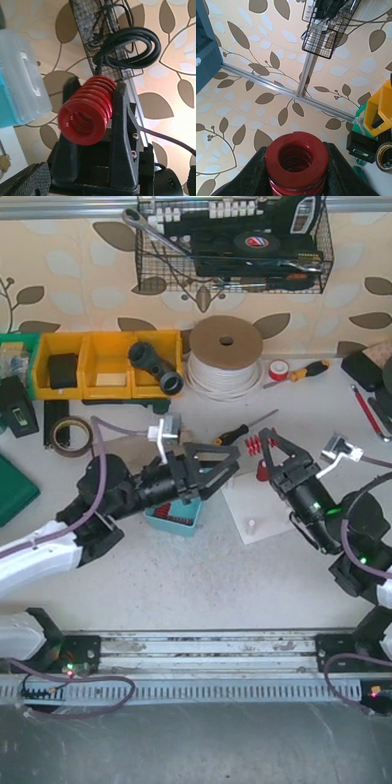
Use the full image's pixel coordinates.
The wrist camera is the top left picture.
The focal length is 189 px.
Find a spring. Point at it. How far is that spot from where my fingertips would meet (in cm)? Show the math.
Where the fingertips would meet: pixel (120, 174), depth ≈ 9.5 cm
Spring: pixel (88, 111), depth ≈ 10.2 cm
Forward = object depth − fingertip depth = 10.2 − 9.5 = 0.7 cm
Right of the fingertips ≈ -1.7 cm
Down from the fingertips ≈ -3.2 cm
Distance = √(forward² + right² + down²) = √(0.7² + (-1.7)² + (-3.2)²) = 3.7 cm
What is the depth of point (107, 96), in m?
0.118
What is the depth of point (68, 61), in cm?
66.0
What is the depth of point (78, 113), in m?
0.110
